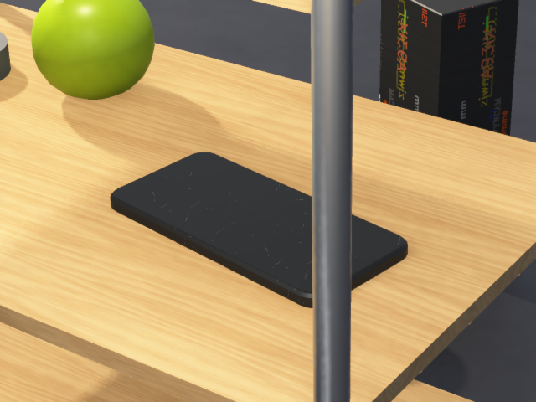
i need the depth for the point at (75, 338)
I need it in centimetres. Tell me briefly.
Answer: Estimated at 65.8 cm.
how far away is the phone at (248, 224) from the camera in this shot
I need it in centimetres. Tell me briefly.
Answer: Approximately 72.8 cm.
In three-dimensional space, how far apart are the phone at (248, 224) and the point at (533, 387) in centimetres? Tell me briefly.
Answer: roughly 31.6 cm
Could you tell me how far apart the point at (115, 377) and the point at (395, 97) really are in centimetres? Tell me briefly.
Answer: Roughly 30.2 cm in a straight line.
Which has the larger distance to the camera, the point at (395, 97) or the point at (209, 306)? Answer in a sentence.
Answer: That would be the point at (395, 97).
